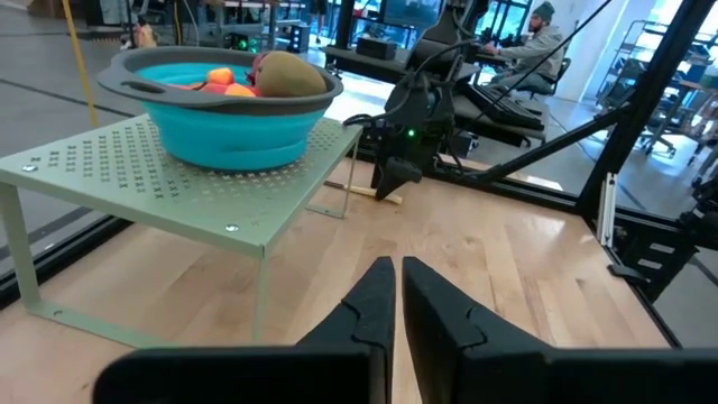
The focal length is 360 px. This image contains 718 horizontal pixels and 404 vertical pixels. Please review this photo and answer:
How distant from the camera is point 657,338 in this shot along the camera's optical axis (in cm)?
47.4

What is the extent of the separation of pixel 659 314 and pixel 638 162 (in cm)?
428.1

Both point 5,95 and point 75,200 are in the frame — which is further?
point 5,95

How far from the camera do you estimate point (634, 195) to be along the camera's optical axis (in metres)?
3.002

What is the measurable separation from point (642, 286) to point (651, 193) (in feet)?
10.732

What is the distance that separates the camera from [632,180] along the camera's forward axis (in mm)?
3331

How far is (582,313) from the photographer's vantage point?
49.2 centimetres

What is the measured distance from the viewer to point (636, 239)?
30.47 inches

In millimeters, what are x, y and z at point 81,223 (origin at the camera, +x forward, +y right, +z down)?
(444, -347, 23)

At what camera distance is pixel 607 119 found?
694 mm

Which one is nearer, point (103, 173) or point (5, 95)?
point (103, 173)

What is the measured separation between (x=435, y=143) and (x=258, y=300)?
58.7 centimetres

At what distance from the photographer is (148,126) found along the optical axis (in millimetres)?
387

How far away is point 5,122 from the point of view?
240.1 cm

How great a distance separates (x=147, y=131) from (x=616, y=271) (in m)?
0.710

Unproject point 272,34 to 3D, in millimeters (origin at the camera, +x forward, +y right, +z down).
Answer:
(4619, -1152, -2193)

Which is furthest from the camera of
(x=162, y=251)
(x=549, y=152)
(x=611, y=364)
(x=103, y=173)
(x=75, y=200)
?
(x=549, y=152)

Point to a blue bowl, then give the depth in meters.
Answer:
(223,107), 0.262 meters
